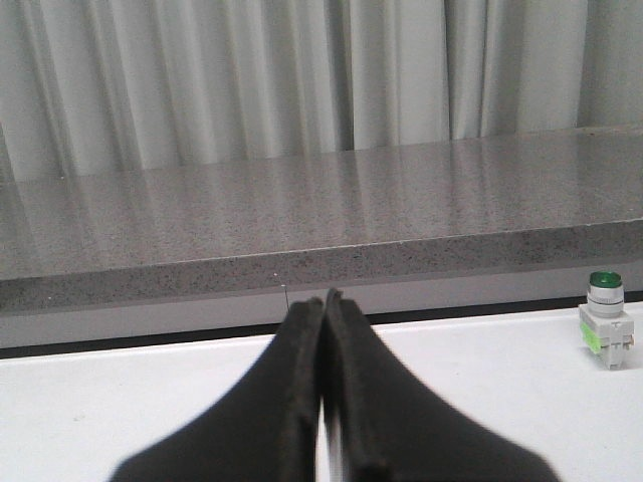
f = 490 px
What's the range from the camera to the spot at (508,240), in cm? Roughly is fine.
approximately 51 cm
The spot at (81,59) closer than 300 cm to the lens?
yes
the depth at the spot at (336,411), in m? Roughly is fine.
approximately 0.09 m
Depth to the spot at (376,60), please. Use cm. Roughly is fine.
approximately 108 cm
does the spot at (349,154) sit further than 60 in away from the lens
no
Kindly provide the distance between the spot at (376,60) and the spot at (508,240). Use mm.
approximately 686 mm
